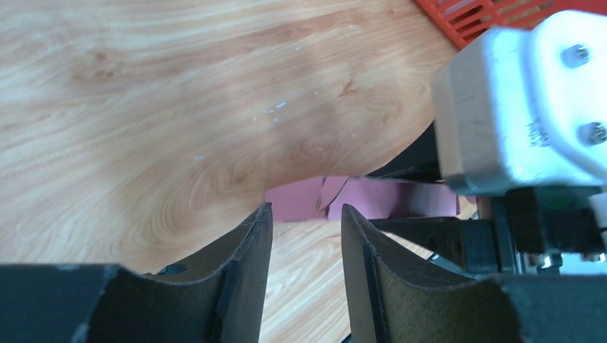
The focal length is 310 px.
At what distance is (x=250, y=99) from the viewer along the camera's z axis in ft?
0.79

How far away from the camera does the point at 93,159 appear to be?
0.611ft

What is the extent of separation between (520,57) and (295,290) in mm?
227

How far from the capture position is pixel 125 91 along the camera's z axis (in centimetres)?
19.7

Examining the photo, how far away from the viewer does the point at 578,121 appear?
2.79 inches

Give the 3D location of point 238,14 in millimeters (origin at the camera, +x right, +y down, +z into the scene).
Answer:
(-55, -124, 239)

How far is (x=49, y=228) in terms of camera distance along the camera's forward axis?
174mm

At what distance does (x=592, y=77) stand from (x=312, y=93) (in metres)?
0.21

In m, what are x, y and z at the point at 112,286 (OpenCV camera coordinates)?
(-0.021, 0.012, 0.033)

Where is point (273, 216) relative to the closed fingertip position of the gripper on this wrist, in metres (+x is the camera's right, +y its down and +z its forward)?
(-0.024, 0.013, 0.077)

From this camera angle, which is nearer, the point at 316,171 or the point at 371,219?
the point at 371,219

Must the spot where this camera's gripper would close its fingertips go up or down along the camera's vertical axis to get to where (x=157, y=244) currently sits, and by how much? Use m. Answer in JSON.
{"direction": "down", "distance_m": 0.029}

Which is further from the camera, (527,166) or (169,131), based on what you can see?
(169,131)

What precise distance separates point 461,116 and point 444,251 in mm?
90

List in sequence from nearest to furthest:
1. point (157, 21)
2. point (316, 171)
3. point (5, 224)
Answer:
point (5, 224)
point (157, 21)
point (316, 171)

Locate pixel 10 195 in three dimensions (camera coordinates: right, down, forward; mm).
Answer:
(-162, 11, 166)

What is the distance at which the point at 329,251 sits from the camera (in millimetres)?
273

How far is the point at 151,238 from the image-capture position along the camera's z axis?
201mm

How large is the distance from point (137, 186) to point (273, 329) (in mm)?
148

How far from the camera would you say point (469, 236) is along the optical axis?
126 mm

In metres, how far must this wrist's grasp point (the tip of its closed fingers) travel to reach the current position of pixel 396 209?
0.08

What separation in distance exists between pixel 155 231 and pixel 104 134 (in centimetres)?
6.8

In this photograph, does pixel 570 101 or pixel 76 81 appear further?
pixel 76 81

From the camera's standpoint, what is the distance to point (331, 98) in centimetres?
28.2

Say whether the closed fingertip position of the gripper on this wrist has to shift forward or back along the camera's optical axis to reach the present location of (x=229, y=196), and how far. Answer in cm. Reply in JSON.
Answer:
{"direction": "forward", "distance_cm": 8.0}

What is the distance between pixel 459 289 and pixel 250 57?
23.9cm

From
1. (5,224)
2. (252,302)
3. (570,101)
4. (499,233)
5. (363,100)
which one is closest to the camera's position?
(570,101)
